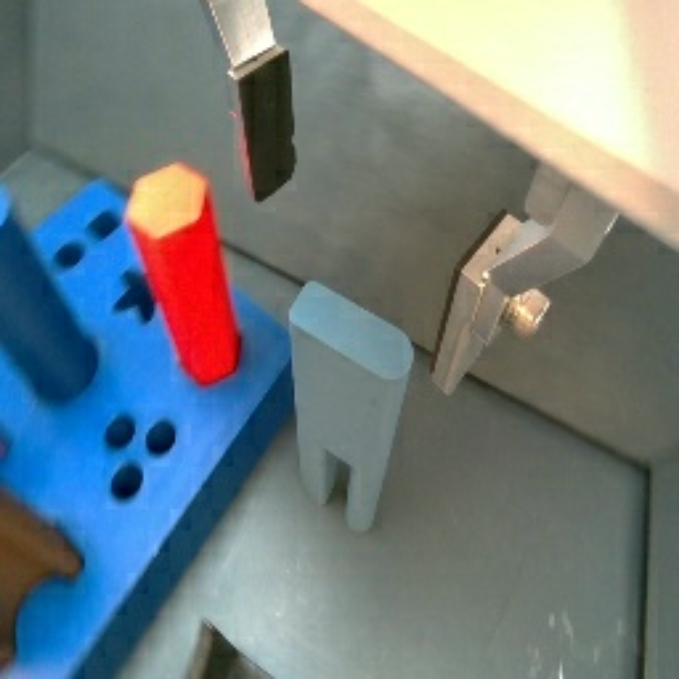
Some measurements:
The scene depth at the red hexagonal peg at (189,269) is 21.1cm.
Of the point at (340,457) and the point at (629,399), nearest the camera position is the point at (340,457).
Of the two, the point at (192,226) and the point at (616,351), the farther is the point at (616,351).
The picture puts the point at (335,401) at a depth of 19.1cm.
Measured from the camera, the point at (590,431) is 30.7cm away.
